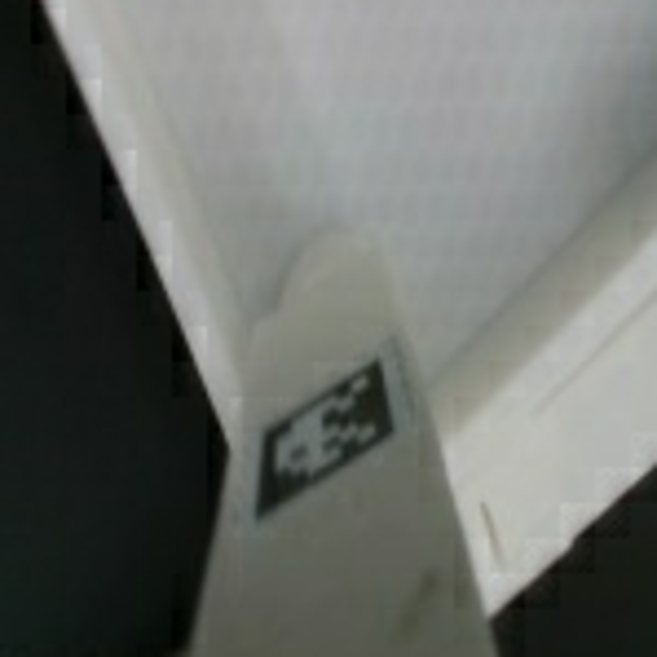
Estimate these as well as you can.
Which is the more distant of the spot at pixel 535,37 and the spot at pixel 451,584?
The spot at pixel 535,37, by depth.
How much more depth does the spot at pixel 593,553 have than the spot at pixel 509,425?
It's 1.3 inches farther away.
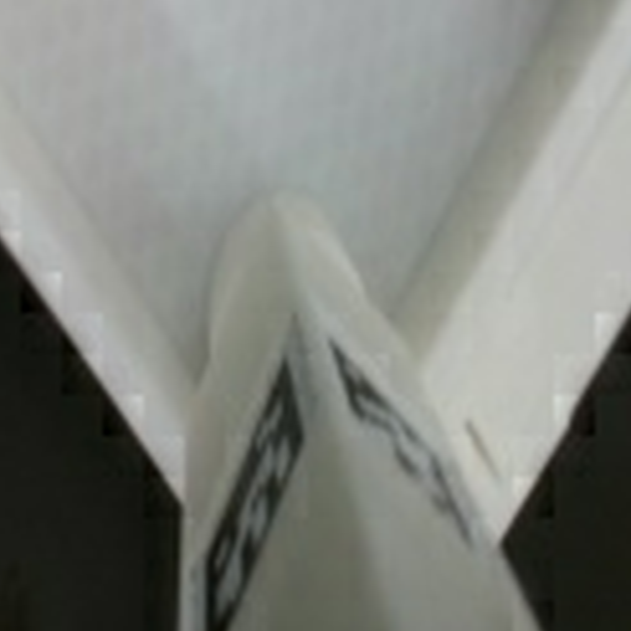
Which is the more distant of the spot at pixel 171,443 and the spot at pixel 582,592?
The spot at pixel 582,592, by depth.
